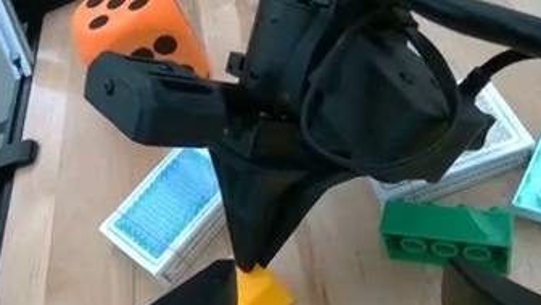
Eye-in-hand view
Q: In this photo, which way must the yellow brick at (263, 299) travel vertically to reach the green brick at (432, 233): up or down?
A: Up.
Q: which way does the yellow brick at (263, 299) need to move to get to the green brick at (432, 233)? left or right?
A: Right.
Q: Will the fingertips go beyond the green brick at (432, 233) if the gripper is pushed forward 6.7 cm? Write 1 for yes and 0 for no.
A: 0
